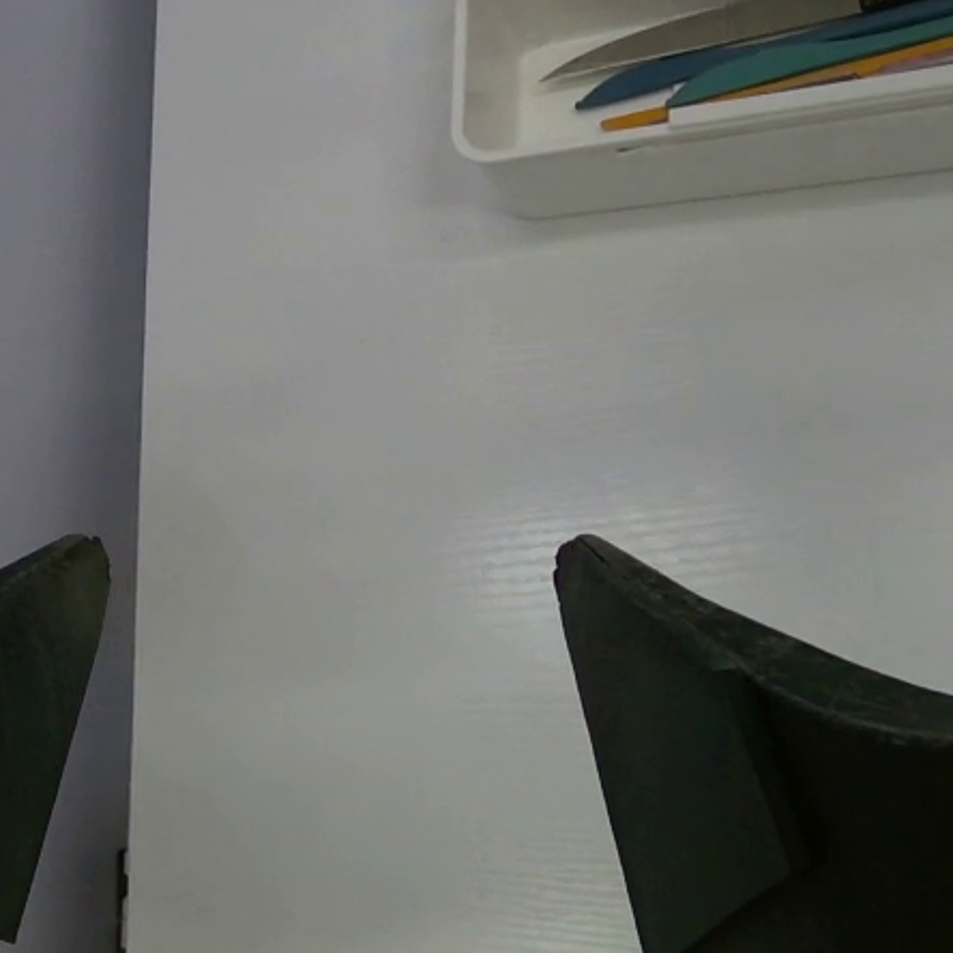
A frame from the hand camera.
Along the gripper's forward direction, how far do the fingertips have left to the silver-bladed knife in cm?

26.2

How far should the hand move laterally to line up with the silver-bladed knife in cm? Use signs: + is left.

-17.9

